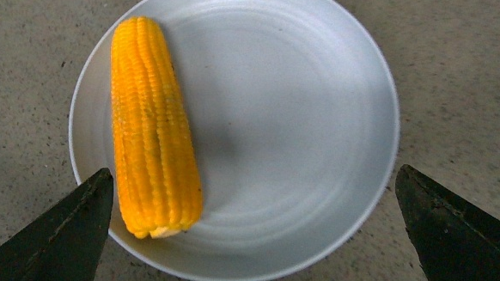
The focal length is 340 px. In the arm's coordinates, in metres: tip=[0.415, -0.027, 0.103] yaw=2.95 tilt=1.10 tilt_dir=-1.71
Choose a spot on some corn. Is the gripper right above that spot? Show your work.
Corn: at (159, 189)
Going straight down, the gripper lands at: (258, 250)
Error right in the image ≈ -0.055 m
Error up in the image ≈ 0.026 m
Image right, in the arm's axes = (cos(yaw), sin(yaw)) = (cos(2.95), sin(2.95)) = (-0.982, 0.190)
Image up, in the arm's axes = (-sin(yaw), cos(yaw)) = (-0.190, -0.982)
Move = error right * image right + error up * image up = -0.055 * (-0.982, 0.190) + 0.026 * (-0.190, -0.982) = (0.049, -0.036) m
New position = tip + move = (0.415, -0.027) + (0.049, -0.036) = (0.464, -0.063) m
Distance to move = sqrt(0.049^2 + (-0.036)^2) = 0.061 m
Lined up (within 0.02 m)? 0.061 >= 0.02, so no
